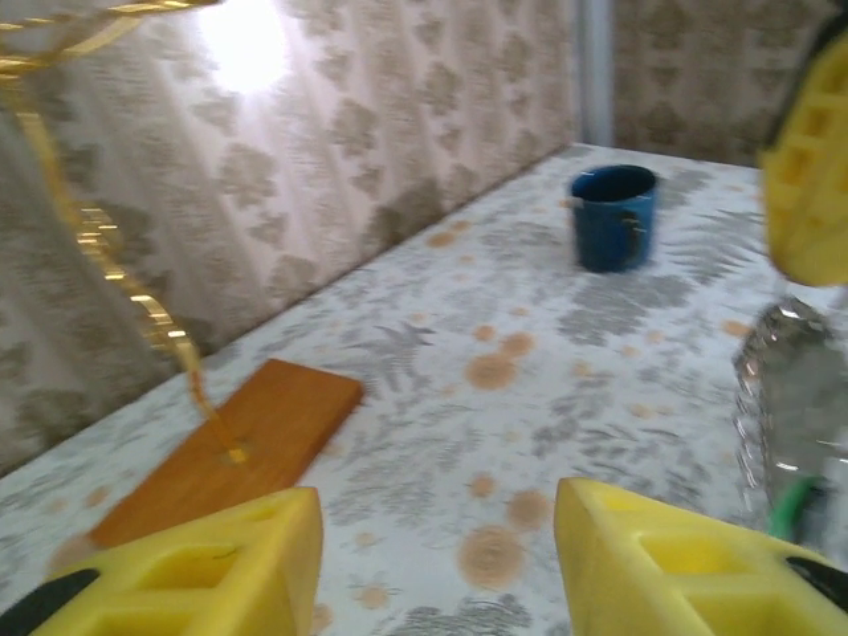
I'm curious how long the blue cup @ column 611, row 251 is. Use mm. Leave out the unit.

115

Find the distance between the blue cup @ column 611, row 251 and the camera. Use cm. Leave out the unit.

52.1

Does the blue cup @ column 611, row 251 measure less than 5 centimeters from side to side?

No.

